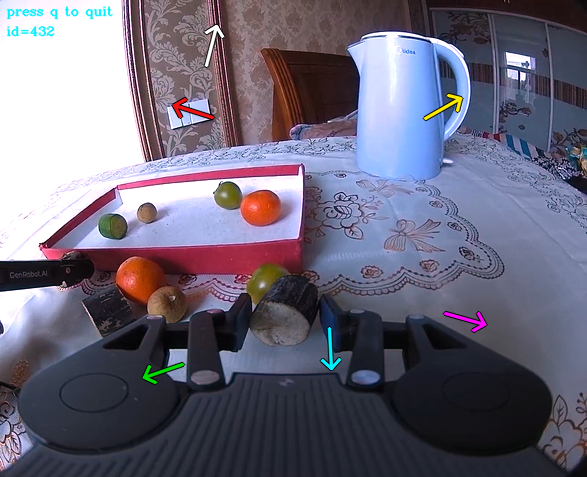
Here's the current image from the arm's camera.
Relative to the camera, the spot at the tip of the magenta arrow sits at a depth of 14.5 centimetres.
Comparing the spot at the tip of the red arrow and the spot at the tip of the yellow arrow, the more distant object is the spot at the tip of the red arrow.
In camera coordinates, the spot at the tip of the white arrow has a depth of 86.7 centimetres.
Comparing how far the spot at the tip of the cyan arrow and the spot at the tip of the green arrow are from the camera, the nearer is the spot at the tip of the green arrow.
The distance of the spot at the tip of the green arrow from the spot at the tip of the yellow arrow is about 51.0 centimetres.
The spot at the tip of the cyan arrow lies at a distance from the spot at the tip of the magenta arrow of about 11.2 centimetres.
